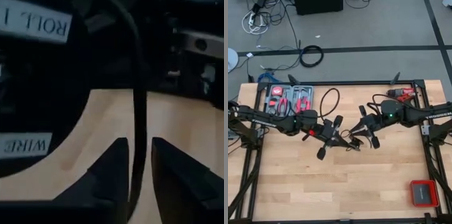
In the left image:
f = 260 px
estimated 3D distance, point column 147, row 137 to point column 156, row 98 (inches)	5.5
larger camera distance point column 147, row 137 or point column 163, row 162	point column 147, row 137
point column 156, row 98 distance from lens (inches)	22.5
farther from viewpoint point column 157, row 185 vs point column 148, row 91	point column 148, row 91
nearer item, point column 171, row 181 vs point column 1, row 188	point column 171, row 181
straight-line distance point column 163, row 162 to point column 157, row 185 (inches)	0.5
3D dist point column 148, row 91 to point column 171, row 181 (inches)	20.8
